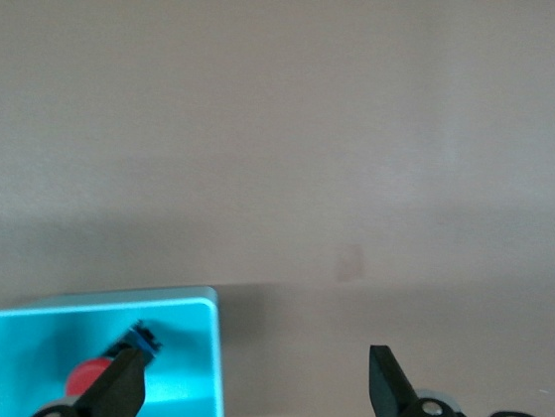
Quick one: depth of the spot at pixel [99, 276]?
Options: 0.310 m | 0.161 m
0.310 m
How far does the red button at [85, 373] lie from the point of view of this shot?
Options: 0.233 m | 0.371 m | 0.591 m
0.233 m
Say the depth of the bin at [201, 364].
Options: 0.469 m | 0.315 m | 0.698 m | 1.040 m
0.315 m
